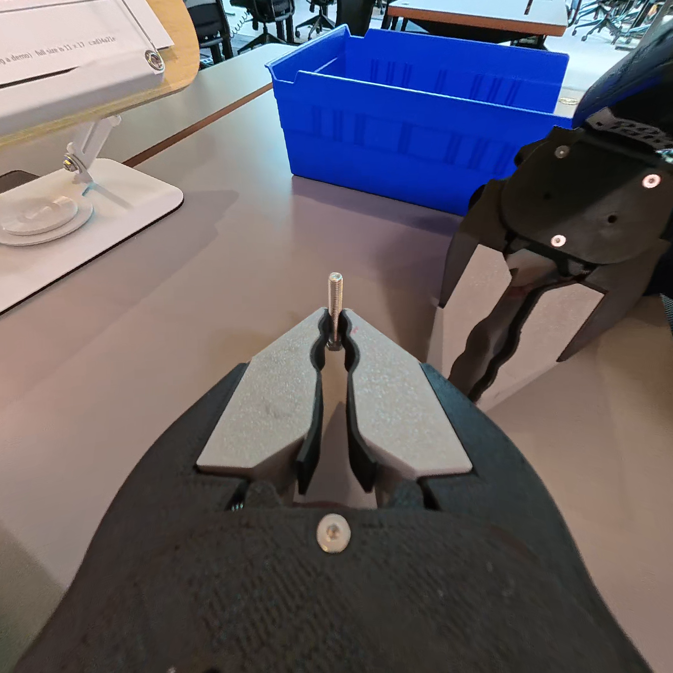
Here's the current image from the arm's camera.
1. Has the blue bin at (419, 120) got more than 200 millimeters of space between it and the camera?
yes
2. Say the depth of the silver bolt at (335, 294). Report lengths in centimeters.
That's 12 centimeters.
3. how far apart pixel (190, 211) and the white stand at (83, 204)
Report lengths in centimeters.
~10 centimeters
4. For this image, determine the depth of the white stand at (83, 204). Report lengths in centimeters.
About 29 centimeters from the camera.
